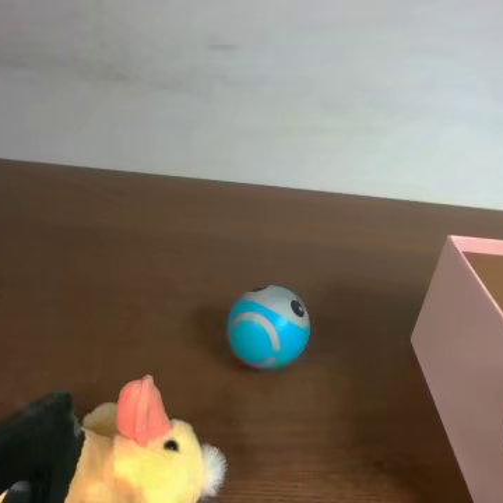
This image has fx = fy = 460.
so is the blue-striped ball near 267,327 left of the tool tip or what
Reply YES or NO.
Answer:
YES
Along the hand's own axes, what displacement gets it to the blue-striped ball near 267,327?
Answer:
left: 2.1 cm / down: 10.3 cm / forward: 17.5 cm
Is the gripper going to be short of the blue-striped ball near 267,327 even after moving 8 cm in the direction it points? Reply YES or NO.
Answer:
YES
